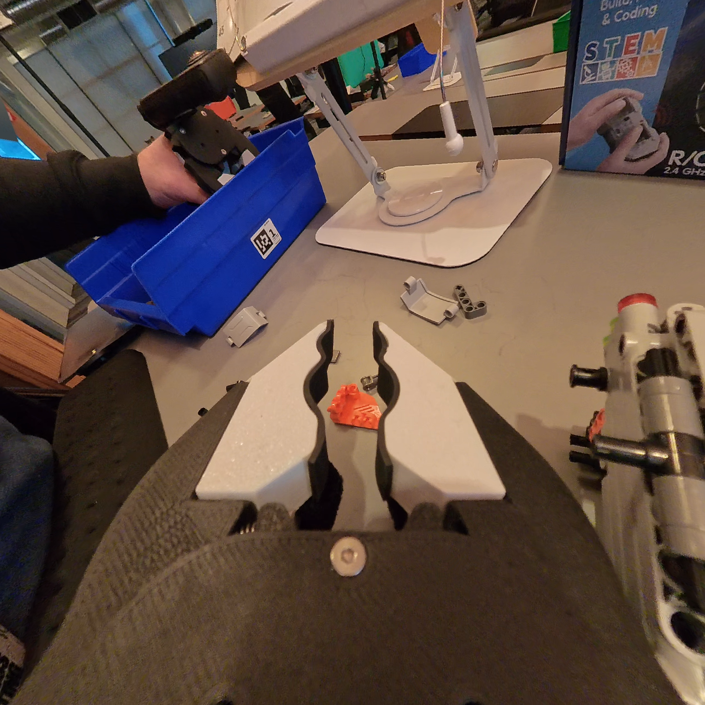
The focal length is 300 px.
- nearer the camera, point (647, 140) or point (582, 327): point (582, 327)
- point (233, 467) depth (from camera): 6.8 cm
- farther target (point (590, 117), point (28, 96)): point (28, 96)
